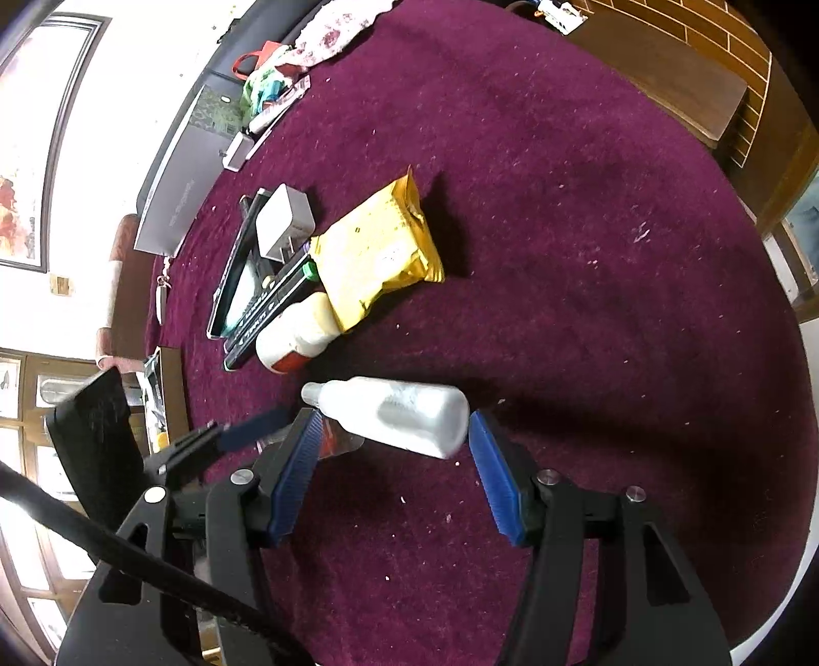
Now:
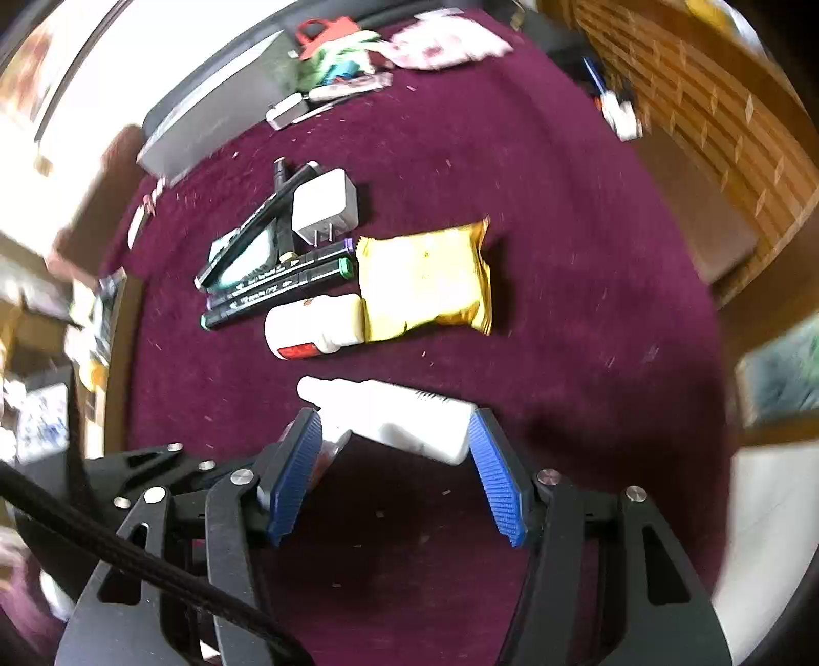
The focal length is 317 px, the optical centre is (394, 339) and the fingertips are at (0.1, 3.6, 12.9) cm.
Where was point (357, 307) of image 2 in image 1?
[321, 304]
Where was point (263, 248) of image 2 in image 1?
[249, 281]
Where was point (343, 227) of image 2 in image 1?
[302, 235]
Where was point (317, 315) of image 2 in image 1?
[289, 324]
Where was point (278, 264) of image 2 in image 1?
[262, 291]
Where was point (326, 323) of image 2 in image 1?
[297, 327]
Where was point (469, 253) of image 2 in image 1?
[395, 209]
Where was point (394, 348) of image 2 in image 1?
[372, 330]
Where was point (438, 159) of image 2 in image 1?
[365, 133]
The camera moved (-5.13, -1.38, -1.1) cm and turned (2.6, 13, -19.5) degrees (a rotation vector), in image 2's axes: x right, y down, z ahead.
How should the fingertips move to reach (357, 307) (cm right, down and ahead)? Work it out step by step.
Match in image 1: (321, 304)
Lens distortion: small
Corrected for the turn = (321, 304) rotated by (-2.6, -13, 19.5) degrees = (257, 279)
Disparity in x = 257 - 357 = -100 px
Pixels from centre = 257 - 394 = -137 px
Depth = (focal length * move right - pixels from centre * move ahead) / disparity = (317 * (-5.13) - (-137) * (-1.1)) / (-100) = (-1626.21 - 150.7) / (-100) = -1776.91 / (-100) = 17.8 cm
Right of the camera = (x - centre x) * depth / focal length = (357 - 394) * 17.8 / 317 = -2.1 cm
Down from the camera = (y - centre y) * depth / focal length = (307 - 339) * 17.8 / 317 = -1.8 cm
From the fingertips = (right, down, depth) - fingertips = (-2.1, -1.8, 17.8) - (0.1, 3.6, 12.9) = (-2.2, -5.4, 4.9) cm
Would closing now pinch that exact spot? no
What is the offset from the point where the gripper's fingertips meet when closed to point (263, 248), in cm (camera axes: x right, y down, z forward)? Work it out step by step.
Match in image 1: (249, 281)
Lens distortion: small
Corrected for the turn = (249, 281) rotated by (-2.6, -13, 19.5) degrees = (185, 225)
Disparity in x = 185 - 263 = -78 px
Pixels from centre = 185 - 394 = -209 px
Depth = (focal length * move right - pixels from centre * move ahead) / disparity = (317 * (-5.13) - (-209) * (-1.1)) / (-78) = (-1626.21 - 229.9) / (-78) = -1856.11 / (-78) = 23.8 cm
Right of the camera: about -10.8 cm
Down from the camera: about -7.5 cm
From the fingertips = (right, down, depth) - fingertips = (-10.8, -7.5, 23.8) - (0.1, 3.6, 12.9) = (-10.9, -11.1, 10.9) cm
Would closing now pinch that exact spot? no
